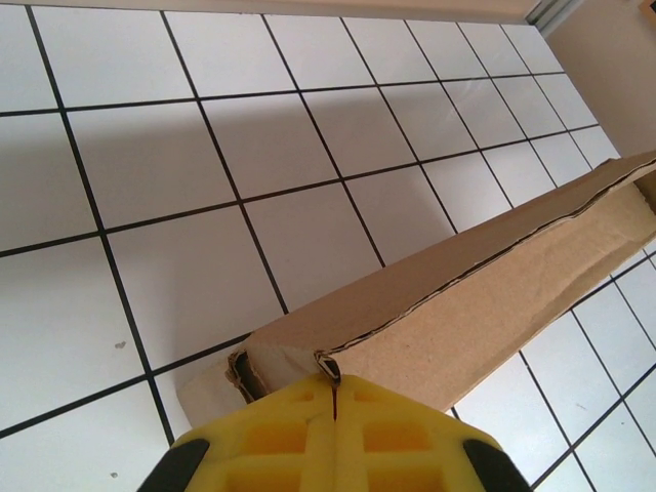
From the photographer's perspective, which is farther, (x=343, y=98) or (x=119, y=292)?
(x=343, y=98)

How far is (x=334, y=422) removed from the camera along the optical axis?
0.07 m

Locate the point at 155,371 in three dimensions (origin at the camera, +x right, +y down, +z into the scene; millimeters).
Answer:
(-106, 77, 251)

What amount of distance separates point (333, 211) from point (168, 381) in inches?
7.31

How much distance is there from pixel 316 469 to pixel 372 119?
0.40 m

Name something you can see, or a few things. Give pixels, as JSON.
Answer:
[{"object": "box", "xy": [492, 297]}]

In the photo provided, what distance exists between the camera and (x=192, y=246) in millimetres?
291

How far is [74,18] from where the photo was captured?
1.057ft

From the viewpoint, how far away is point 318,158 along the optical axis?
14.51 inches

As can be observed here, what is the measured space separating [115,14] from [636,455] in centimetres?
61.9

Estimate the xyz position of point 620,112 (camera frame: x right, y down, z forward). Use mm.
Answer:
(476, -220, 648)

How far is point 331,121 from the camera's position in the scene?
39.3cm

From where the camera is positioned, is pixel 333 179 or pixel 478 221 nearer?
pixel 333 179

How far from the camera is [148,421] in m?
0.24

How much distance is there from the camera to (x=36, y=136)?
0.28 meters

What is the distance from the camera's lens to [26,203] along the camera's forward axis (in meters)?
0.26

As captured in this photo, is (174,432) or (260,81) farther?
(260,81)

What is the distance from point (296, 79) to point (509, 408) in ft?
1.18
